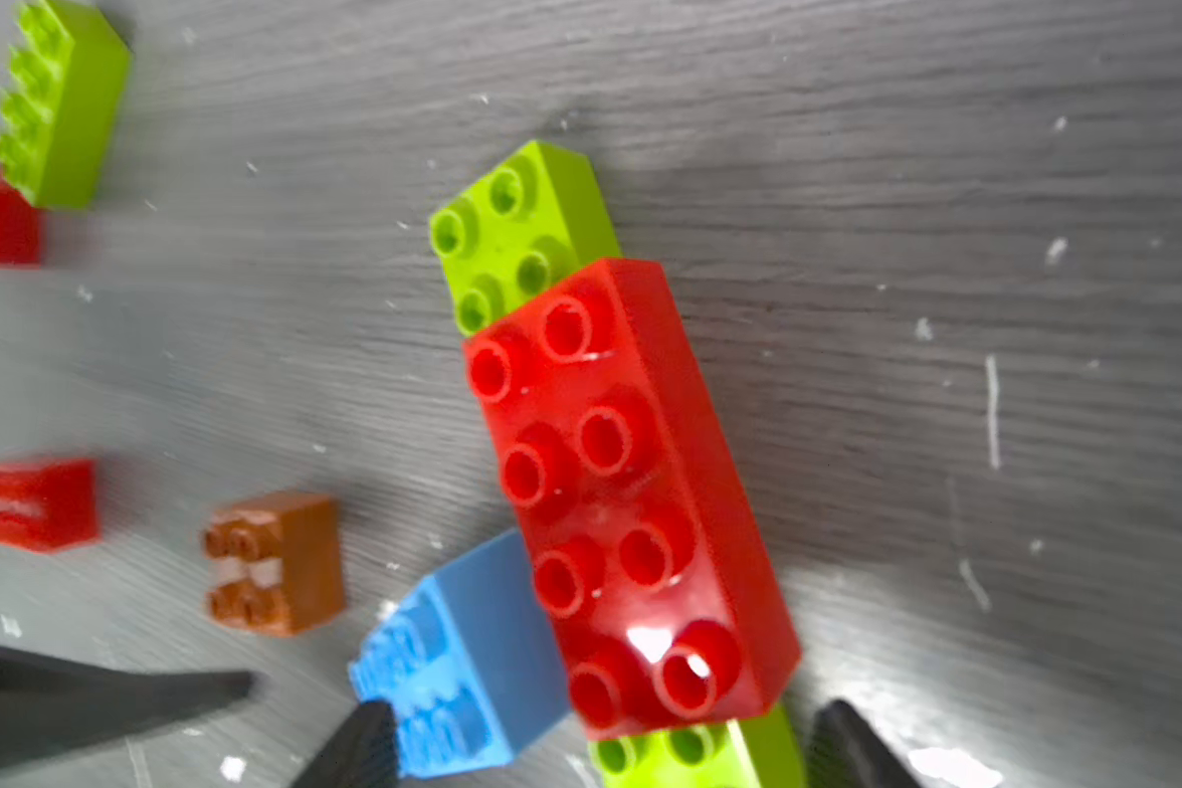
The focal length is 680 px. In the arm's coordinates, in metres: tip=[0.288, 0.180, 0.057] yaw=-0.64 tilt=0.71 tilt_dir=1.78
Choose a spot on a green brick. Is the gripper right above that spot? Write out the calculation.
Green brick: at (526, 225)
Where the gripper would land: (640, 712)
Offset right in the image ≈ -0.035 m
Offset up in the image ≈ 0.071 m
Image right, in the arm's axes = (cos(yaw), sin(yaw)) = (cos(-0.64), sin(-0.64)) = (0.802, -0.597)
Image up, in the arm's axes = (-sin(yaw), cos(yaw)) = (0.597, 0.802)
Move = offset right × image right + offset up × image up = -0.035 × (0.802, -0.597) + 0.071 × (0.597, 0.802) = (0.014, 0.078) m
Goal = tip + move = (0.288, 0.180) + (0.014, 0.078) = (0.302, 0.258) m
Length of the move = √(0.014² + 0.078²) = 0.079 m
Lined up (within 0.02 m)? 0.079 ≥ 0.02, so no
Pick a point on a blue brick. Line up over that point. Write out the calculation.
Blue brick: at (459, 660)
Where the gripper would land: (640, 712)
Offset right in the image ≈ -0.033 m
Offset up in the image ≈ 0.001 m
Image right, in the arm's axes = (cos(yaw), sin(yaw)) = (cos(-0.64), sin(-0.64)) = (0.802, -0.597)
Image up, in the arm's axes = (-sin(yaw), cos(yaw)) = (0.597, 0.802)
Move = offset right × image right + offset up × image up = -0.033 × (0.802, -0.597) + 0.001 × (0.597, 0.802) = (-0.026, 0.021) m
Goal = tip + move = (0.288, 0.180) + (-0.026, 0.021) = (0.262, 0.201) m
Length of the move = √((-0.026)² + 0.021²) = 0.033 m
Lined up before moving (within 0.02 m)? 0.033 ≥ 0.02, so no
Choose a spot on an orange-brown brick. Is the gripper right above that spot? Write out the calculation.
Orange-brown brick: at (271, 539)
Where the gripper would land: (640, 712)
Offset right in the image ≈ -0.126 m
Offset up in the image ≈ 0.000 m
Image right, in the arm's axes = (cos(yaw), sin(yaw)) = (cos(-0.64), sin(-0.64)) = (0.802, -0.597)
Image up, in the arm's axes = (-sin(yaw), cos(yaw)) = (0.597, 0.802)
Move = offset right × image right + offset up × image up = -0.126 × (0.802, -0.597) + 0.000 × (0.597, 0.802) = (-0.101, 0.075) m
Goal = tip + move = (0.288, 0.180) + (-0.101, 0.075) = (0.187, 0.255) m
Length of the move = √((-0.101)² + 0.075²) = 0.126 m
Lined up (within 0.02 m)? 0.126 ≥ 0.02, so no
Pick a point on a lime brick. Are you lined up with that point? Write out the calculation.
Lime brick: at (707, 786)
Where the gripper would land: (640, 712)
Offset right in the image ≈ 0.005 m
Offset up in the image ≈ -0.016 m
Image right, in the arm's axes = (cos(yaw), sin(yaw)) = (cos(-0.64), sin(-0.64)) = (0.802, -0.597)
Image up, in the arm's axes = (-sin(yaw), cos(yaw)) = (0.597, 0.802)
Move = offset right × image right + offset up × image up = 0.005 × (0.802, -0.597) + (-0.016) × (0.597, 0.802) = (-0.006, -0.016) m
Goal = tip + move = (0.288, 0.180) + (-0.006, -0.016) = (0.282, 0.164) m
Length of the move = √((-0.006)² + (-0.016)²) = 0.017 m
Lined up (within 0.02 m)? 0.017 < 0.02, so yes
